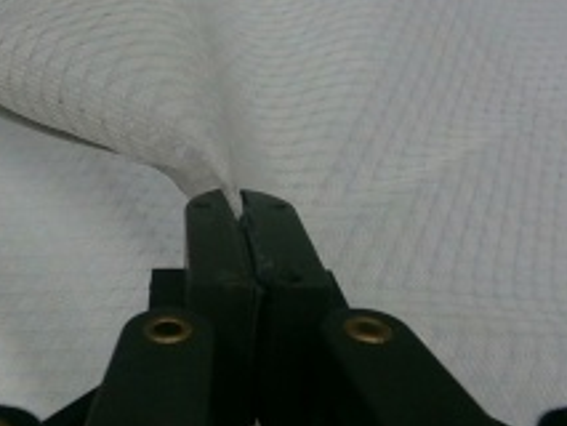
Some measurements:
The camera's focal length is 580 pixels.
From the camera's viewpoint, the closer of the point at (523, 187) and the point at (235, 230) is the point at (235, 230).
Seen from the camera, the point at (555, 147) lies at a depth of 9 inches.
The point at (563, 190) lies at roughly 9 inches from the camera.
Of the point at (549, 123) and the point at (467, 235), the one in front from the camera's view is the point at (467, 235).
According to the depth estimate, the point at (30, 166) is 7 inches from the camera.
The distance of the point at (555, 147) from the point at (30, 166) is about 8 inches.
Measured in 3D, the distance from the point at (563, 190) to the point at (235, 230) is 6 inches.
